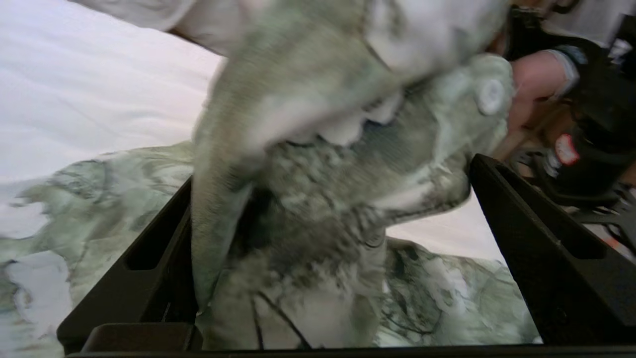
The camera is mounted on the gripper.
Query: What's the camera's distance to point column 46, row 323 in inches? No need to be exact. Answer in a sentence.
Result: Looking through the camera, point column 46, row 323 is about 9 in away.
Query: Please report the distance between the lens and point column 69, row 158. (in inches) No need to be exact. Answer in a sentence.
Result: The camera is separated from point column 69, row 158 by 12 in.
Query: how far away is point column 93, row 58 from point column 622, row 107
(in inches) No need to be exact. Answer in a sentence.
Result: The direct distance between point column 622, row 107 and point column 93, row 58 works out to 25 in.
